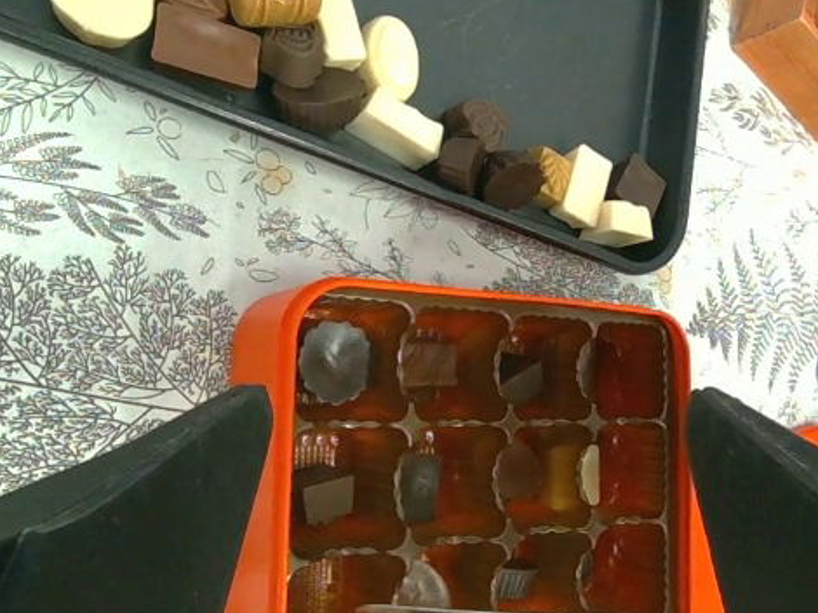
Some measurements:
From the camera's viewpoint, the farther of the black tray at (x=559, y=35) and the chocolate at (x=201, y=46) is the black tray.
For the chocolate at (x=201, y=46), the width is 2.0 centimeters.
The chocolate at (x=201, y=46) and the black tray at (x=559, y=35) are 18.7 centimeters apart.
